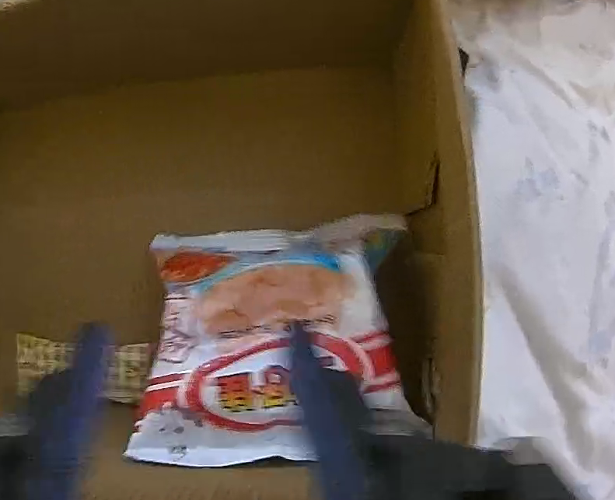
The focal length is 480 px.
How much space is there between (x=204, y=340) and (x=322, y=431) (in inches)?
4.00

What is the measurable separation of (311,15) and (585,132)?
0.672 ft

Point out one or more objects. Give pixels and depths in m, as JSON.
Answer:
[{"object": "open cardboard box", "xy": [138, 23], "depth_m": 0.167}, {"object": "small checked snack bar", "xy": [130, 365], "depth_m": 0.225}]

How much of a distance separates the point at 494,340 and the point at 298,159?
0.135 metres

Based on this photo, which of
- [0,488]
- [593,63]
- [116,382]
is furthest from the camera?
[593,63]

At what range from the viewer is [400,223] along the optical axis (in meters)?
0.210

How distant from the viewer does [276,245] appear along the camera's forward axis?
19.8cm

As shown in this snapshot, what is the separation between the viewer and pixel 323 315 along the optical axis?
180mm

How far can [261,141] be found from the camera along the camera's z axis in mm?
232

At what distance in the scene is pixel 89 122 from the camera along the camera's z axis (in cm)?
23.4

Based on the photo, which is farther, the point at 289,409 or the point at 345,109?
the point at 345,109

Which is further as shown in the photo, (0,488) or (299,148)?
(299,148)

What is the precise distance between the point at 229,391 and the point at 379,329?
6.0cm

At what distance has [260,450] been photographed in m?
0.172

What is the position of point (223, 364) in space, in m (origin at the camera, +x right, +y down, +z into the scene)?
(-0.031, 0.044, 0.178)

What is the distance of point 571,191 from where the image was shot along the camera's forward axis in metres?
0.252

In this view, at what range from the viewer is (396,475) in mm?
76

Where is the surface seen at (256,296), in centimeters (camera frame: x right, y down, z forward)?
(-2.0, 1.8, 18.5)
